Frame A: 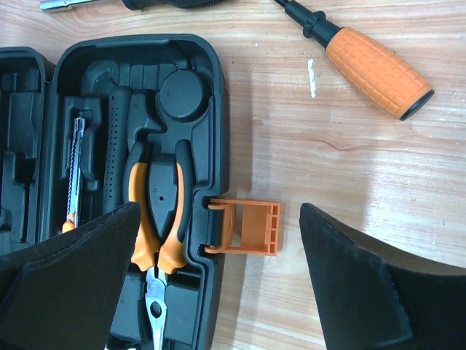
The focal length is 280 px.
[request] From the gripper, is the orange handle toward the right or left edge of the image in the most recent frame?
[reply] Left
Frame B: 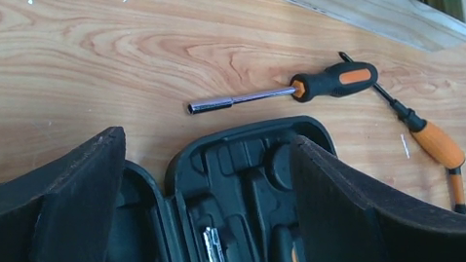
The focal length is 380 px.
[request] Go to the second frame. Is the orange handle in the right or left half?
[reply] Right
